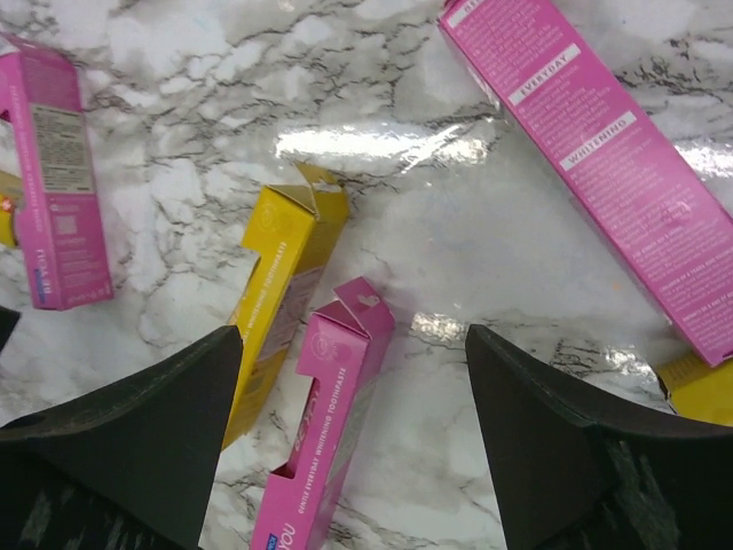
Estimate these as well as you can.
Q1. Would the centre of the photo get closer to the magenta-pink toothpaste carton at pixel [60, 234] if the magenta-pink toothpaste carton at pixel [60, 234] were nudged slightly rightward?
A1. yes

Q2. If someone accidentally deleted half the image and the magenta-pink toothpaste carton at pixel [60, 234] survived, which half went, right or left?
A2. right

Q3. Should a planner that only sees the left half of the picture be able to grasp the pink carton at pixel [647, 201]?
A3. no

